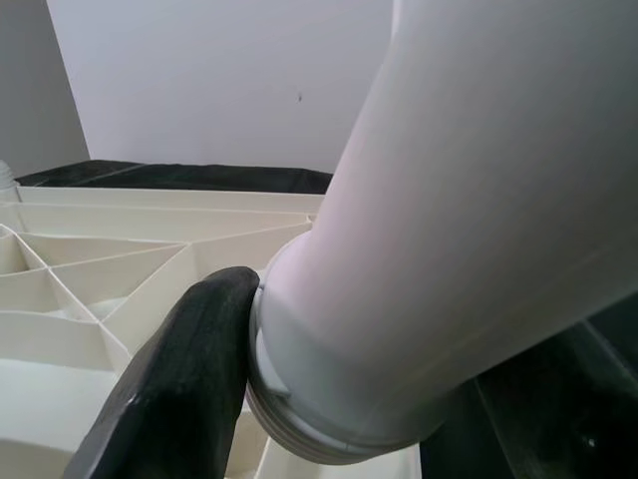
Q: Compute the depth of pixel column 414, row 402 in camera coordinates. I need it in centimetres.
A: approximately 6.4 centimetres
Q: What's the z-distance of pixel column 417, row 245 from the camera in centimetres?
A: approximately 5.6 centimetres
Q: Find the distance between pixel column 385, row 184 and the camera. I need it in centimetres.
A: approximately 5.5 centimetres
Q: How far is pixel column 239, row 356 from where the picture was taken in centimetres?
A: approximately 7.0 centimetres
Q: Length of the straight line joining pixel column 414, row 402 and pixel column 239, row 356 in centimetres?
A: approximately 3.0 centimetres
